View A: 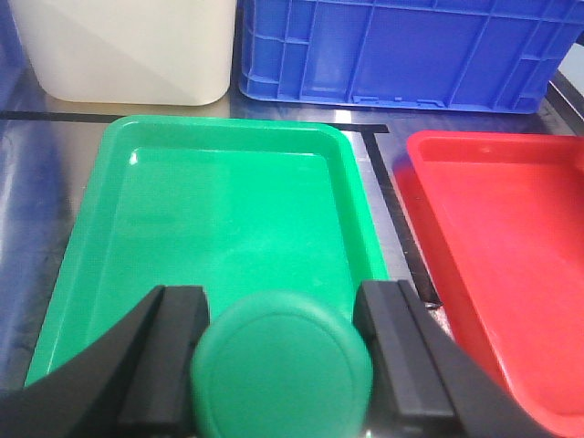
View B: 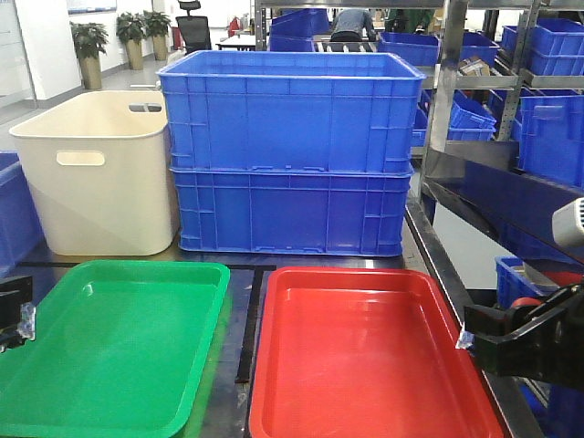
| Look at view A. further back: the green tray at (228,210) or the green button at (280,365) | the green tray |
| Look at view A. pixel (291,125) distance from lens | 0.50 metres |
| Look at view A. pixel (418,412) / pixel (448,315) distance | 0.34 metres |
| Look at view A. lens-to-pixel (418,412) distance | 0.07 metres |
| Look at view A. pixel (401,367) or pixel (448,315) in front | pixel (401,367) |
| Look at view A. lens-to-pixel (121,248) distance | 0.40 metres |
